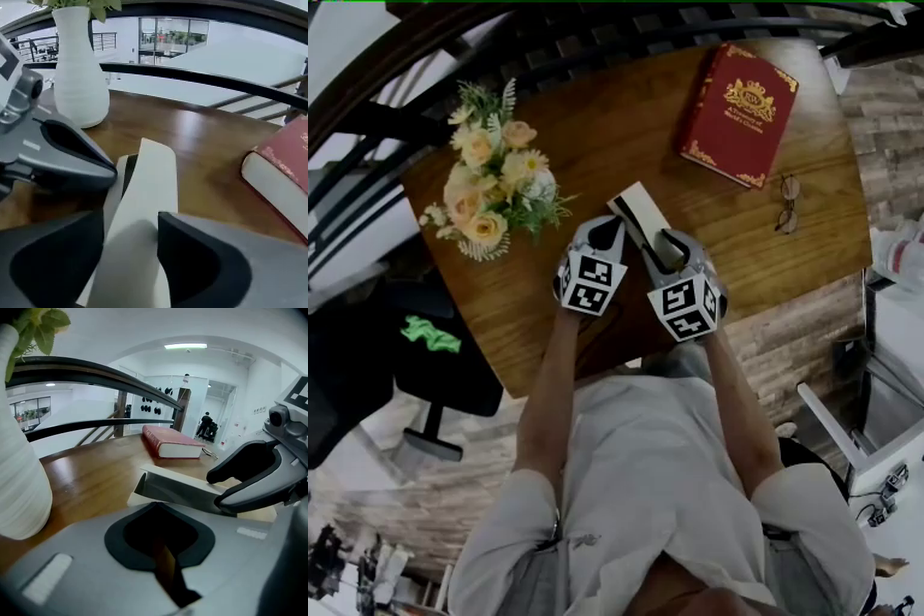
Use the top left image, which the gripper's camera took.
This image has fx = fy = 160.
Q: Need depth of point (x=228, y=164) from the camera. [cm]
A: 23.6 cm
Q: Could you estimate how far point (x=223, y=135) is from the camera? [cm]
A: 29.1 cm
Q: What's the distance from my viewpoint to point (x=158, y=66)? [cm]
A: 44.4 cm
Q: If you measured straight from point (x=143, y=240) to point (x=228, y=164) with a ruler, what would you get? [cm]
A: 18.2 cm
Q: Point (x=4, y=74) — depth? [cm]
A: 6.4 cm
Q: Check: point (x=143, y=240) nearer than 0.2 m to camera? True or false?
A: true
